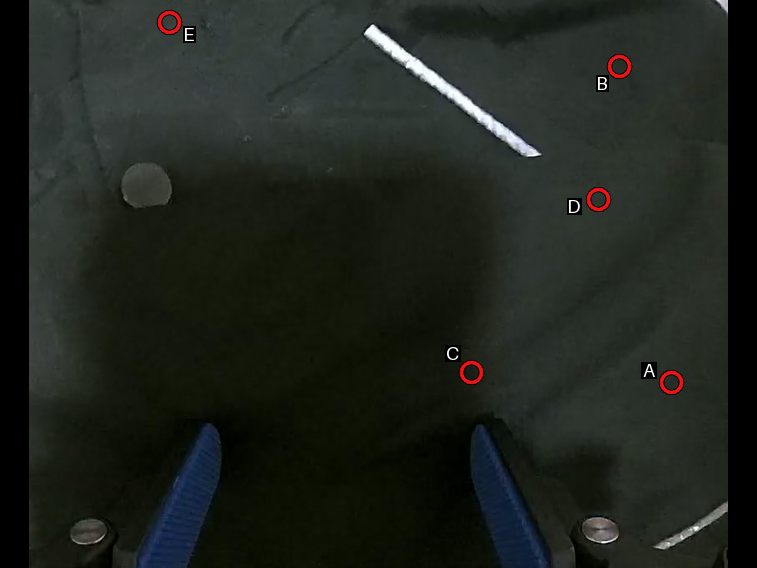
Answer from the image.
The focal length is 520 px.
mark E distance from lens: 12.2 centimeters
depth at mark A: 11.9 centimeters
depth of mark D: 12.8 centimeters
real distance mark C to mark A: 5.7 centimeters
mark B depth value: 14.1 centimeters
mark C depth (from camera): 11.5 centimeters
